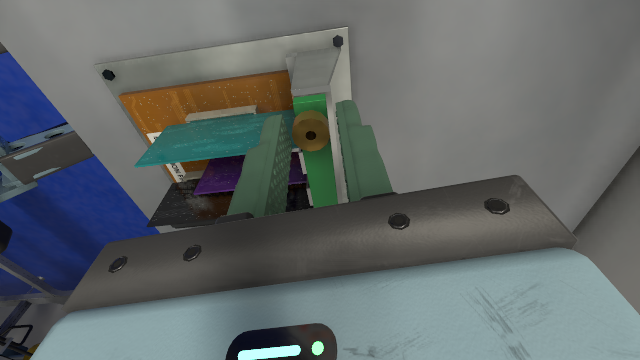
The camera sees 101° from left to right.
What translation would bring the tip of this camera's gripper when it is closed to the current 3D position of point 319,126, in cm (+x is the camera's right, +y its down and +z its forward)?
(0.4, 0.4, -1.3)

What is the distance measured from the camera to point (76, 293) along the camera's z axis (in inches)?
2.54

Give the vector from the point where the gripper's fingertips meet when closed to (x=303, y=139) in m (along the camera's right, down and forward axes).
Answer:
(-0.005, 0.010, -0.008)

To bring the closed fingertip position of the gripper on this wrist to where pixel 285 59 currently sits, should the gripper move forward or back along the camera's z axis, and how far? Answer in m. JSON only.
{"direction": "forward", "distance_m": 0.069}

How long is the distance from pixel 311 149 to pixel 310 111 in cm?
2.0

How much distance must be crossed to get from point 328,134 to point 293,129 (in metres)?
0.018

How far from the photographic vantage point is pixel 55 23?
203 millimetres

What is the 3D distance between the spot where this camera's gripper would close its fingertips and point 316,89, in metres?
0.021

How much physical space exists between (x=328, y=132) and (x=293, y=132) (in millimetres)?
18

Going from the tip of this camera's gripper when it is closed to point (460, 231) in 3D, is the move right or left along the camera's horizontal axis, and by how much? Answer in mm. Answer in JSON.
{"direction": "right", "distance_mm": 33}

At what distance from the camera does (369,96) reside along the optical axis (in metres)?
0.245

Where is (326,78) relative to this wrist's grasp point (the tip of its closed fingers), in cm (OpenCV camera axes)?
(0.8, -3.1, 1.5)

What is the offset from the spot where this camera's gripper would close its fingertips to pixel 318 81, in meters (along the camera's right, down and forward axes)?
(0.003, -0.029, 0.013)

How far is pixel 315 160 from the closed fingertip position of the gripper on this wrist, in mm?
27

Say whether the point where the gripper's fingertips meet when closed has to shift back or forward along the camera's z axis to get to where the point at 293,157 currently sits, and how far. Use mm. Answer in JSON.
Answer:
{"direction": "forward", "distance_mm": 80}

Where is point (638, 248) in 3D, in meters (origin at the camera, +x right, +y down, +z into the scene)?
(0.363, 0.078, 0.306)

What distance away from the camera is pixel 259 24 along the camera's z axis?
0.675 feet

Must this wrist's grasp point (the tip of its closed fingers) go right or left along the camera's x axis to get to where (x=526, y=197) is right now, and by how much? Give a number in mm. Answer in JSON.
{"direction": "right", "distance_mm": 48}

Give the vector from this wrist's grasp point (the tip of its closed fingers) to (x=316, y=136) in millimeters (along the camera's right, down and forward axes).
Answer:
(2, 8, -9)

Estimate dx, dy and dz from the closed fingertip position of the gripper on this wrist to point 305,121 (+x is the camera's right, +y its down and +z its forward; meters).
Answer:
(-0.003, 0.002, -0.015)
